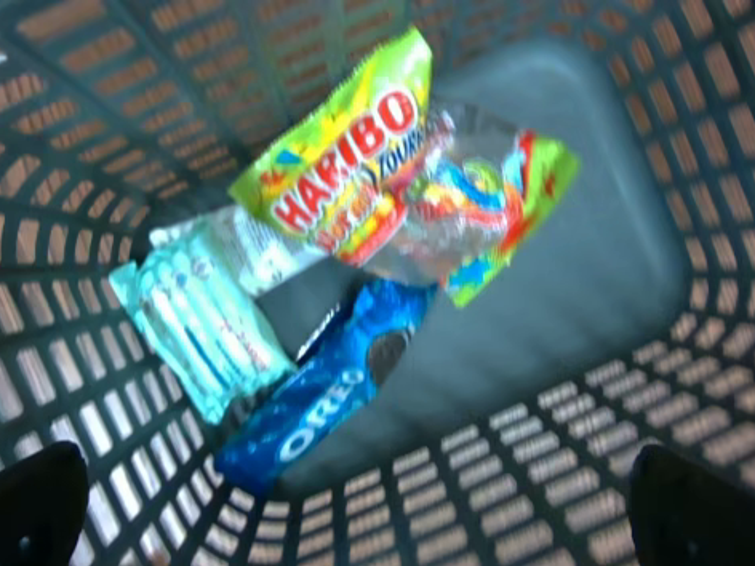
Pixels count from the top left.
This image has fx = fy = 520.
Tell me the distance between the camera and the mint-green packet near [202, 325]. A rough figure will do.
333 mm
My fingers vs the mint-green packet near [202, 325]: how far apart, left to right? A rough figure will do.
left 96 mm
How far are the gripper fingertips from the blue Oreo pack near [341, 376]? A rough figure will do.
253 mm
